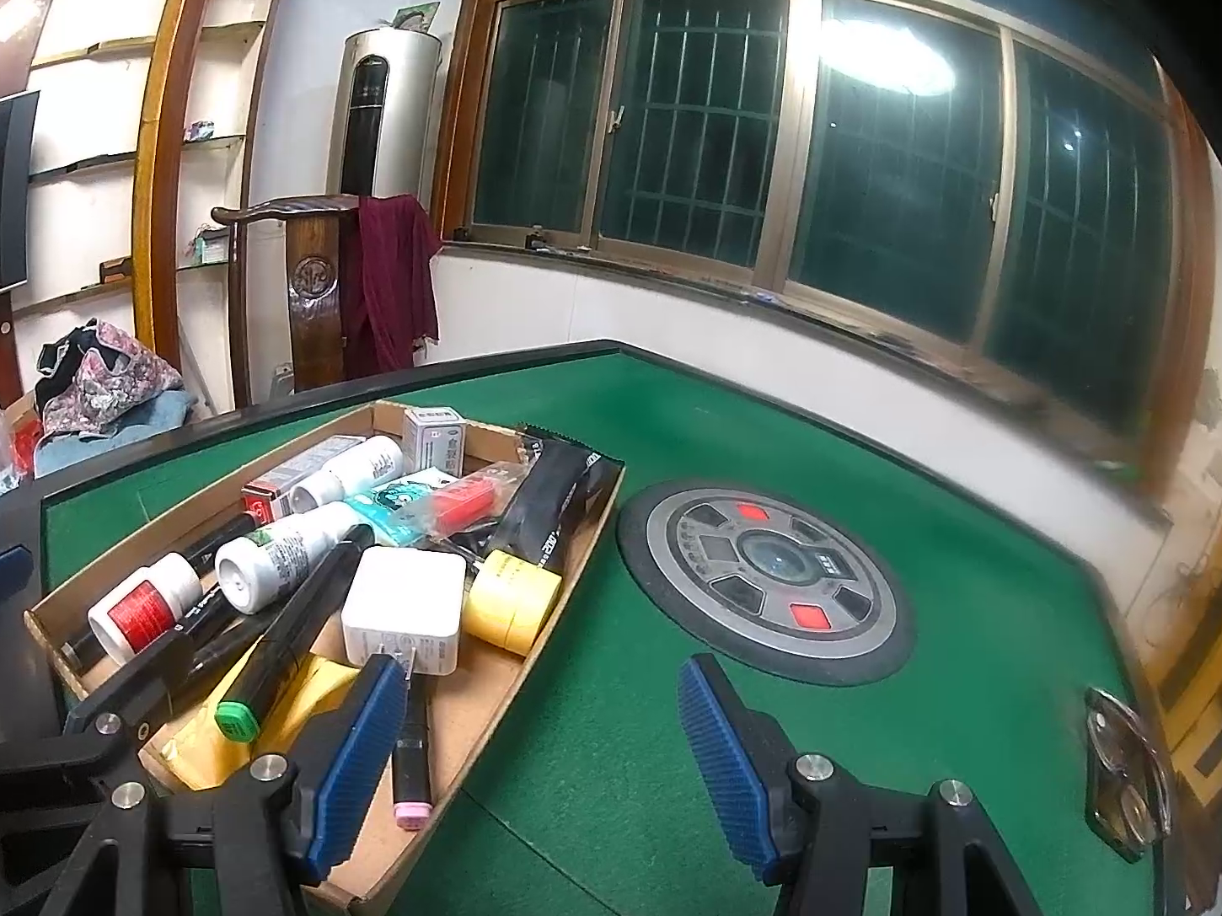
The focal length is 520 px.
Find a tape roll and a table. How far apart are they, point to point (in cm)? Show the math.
Tape roll: pixel (511, 604), depth ≈ 21.2 cm
Table: pixel (651, 823), depth ≈ 16.8 cm
Gap across the image ≈ 9.4 cm
Depth gap = 21.2 − 16.8 = 4.4 cm
Total distance = √(gap across the image² + depth gap²) = √(9.4² + 4.4²) = 10.4 cm
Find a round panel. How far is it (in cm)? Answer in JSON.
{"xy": [769, 583], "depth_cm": 30.4}
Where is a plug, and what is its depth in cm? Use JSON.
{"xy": [402, 608], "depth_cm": 19.1}
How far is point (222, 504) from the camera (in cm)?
26.2
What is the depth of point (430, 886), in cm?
13.9
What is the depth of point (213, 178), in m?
1.233
